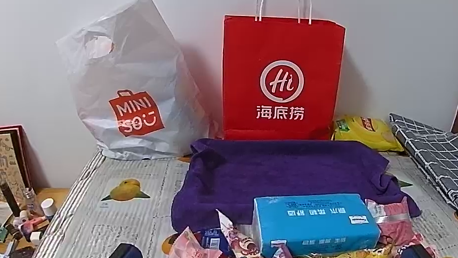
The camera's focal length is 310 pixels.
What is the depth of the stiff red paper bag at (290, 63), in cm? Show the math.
Physical size ≈ 22.5 cm
Edge pixels: (222, 63), (340, 63)
Size in pixels = 340 - 222 = 118 px
Depth = focal length × physical size / size in pixels = 310 × 22.5 / 118 = 59.1 cm
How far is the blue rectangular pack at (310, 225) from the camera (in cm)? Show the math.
Physical size ≈ 15.7 cm
Edge pixels: (253, 229), (374, 221)
Size in pixels = √((374 - 253)² + (229 - 221)²) = 121 px
Depth = focal length × physical size / size in pixels = 310 × 15.7 / 121 = 40.2 cm
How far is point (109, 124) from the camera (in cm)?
53.2
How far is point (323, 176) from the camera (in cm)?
56.8
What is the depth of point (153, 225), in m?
0.428
